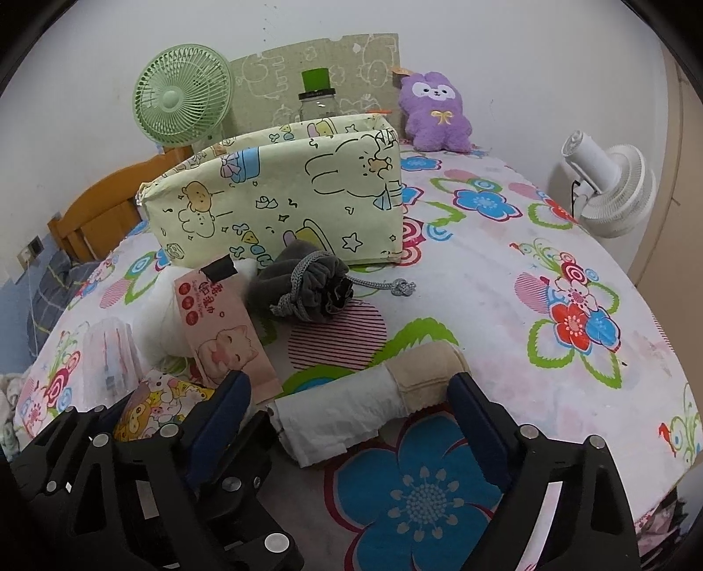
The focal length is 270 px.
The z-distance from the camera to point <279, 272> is 15.7 centimetres.
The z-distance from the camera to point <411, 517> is 8.2 centimetres.
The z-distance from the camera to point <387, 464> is 10.0 centimetres.
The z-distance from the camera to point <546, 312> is 14.5 centimetres.
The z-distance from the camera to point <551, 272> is 17.1 centimetres.
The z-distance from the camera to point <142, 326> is 14.5 centimetres.
